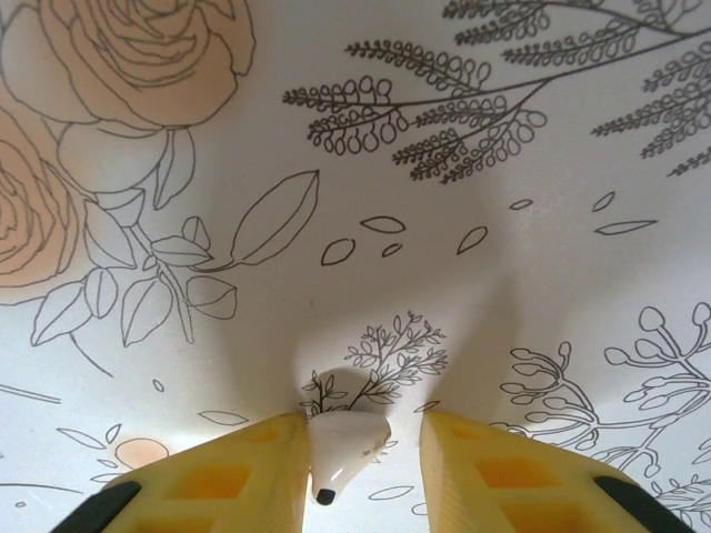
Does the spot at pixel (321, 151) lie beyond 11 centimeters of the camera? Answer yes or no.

No.

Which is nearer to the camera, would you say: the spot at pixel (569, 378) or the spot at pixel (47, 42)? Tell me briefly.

That's the spot at pixel (47, 42).

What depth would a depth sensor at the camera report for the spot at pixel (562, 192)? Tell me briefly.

The depth is 6.5 centimeters.

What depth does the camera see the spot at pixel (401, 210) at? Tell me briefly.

Roughly 6.6 centimeters from the viewpoint.

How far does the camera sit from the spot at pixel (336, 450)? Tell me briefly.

8.3 centimeters.

